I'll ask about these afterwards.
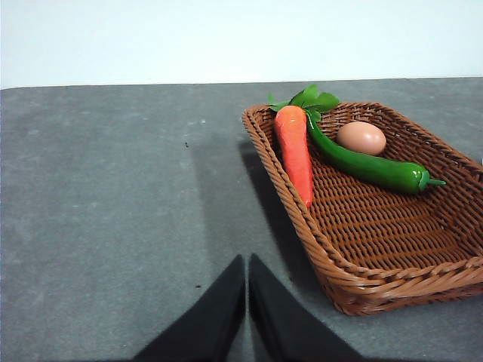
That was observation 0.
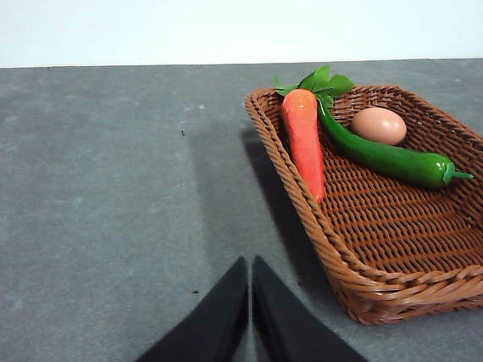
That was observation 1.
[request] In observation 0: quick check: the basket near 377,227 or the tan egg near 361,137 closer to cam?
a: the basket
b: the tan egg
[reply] a
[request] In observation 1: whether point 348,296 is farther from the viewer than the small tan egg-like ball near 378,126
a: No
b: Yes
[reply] a
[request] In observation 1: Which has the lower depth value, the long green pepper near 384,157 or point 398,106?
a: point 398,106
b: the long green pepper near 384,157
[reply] b
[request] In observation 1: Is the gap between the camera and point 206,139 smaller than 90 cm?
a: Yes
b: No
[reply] a
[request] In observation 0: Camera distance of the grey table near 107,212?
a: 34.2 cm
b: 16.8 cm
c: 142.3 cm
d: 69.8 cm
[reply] a
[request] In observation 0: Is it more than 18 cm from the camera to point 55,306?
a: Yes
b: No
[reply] a
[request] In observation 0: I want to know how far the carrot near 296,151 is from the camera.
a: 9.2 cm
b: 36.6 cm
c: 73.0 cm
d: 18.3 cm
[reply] b
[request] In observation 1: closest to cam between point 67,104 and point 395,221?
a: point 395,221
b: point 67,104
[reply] a
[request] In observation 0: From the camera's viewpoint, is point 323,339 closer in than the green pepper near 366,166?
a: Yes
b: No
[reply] a
